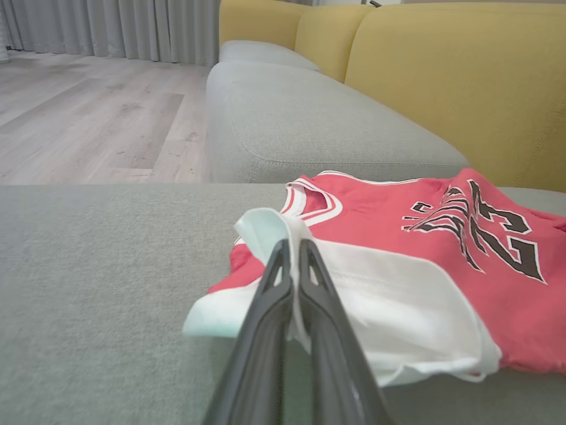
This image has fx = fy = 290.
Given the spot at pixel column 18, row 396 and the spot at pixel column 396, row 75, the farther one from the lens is the spot at pixel column 396, row 75.
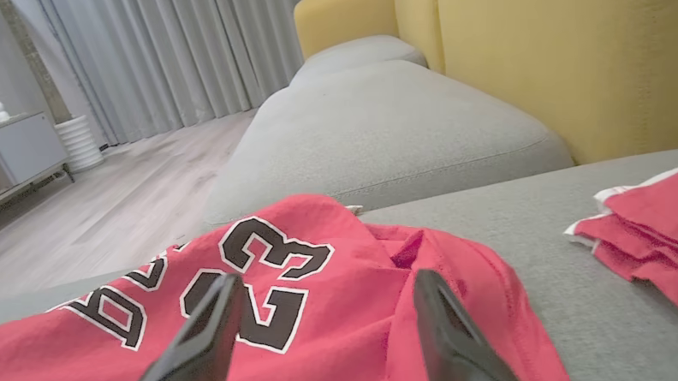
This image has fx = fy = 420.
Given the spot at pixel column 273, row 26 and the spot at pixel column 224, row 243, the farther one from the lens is the spot at pixel column 273, row 26.
